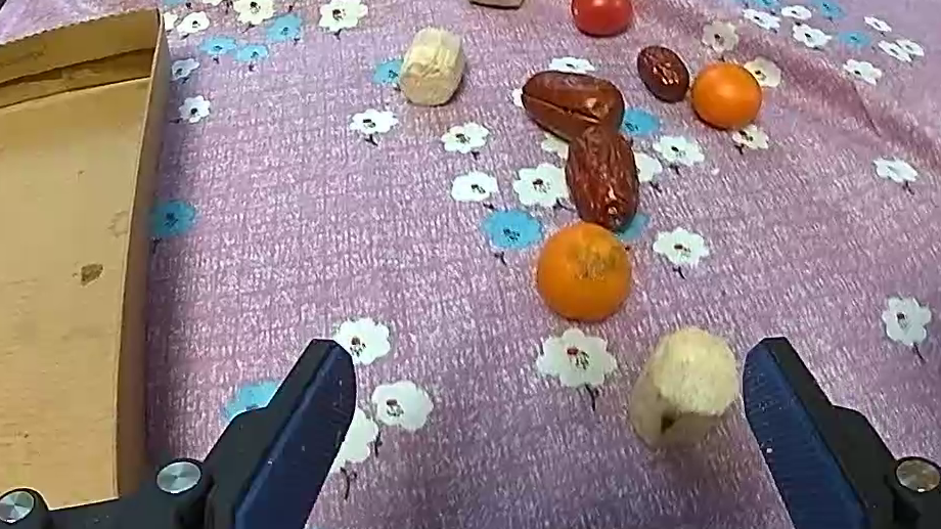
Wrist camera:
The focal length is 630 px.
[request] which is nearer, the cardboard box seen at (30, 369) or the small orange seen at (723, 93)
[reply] cardboard box
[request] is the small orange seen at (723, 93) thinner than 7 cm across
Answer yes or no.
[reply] yes
